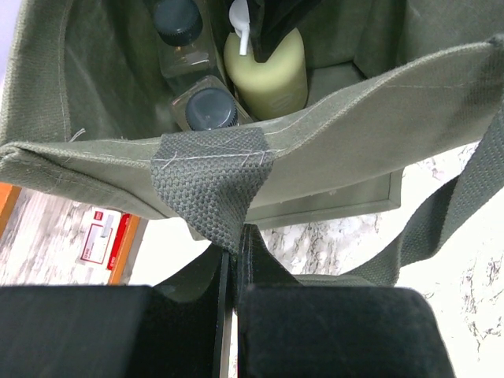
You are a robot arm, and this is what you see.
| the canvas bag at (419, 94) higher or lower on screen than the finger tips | higher |
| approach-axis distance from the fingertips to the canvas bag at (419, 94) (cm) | 0.8 |
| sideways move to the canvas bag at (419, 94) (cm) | right: 6.1 |
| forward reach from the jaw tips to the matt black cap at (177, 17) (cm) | 16.5 |
